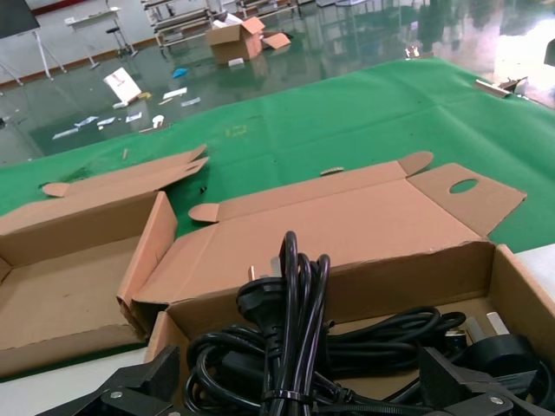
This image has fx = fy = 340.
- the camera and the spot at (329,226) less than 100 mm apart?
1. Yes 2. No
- 2
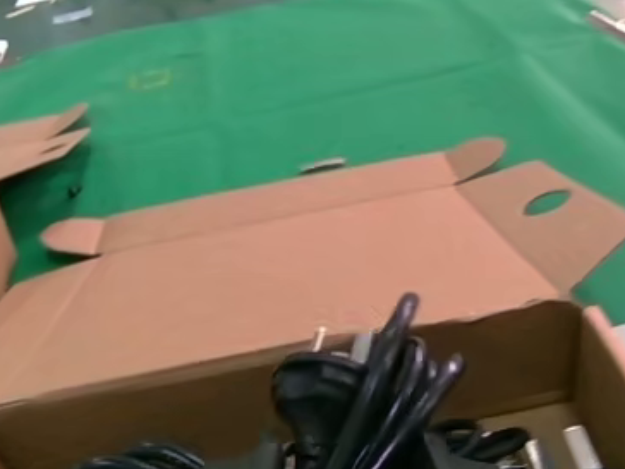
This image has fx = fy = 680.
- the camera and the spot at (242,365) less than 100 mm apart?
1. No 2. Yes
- 1
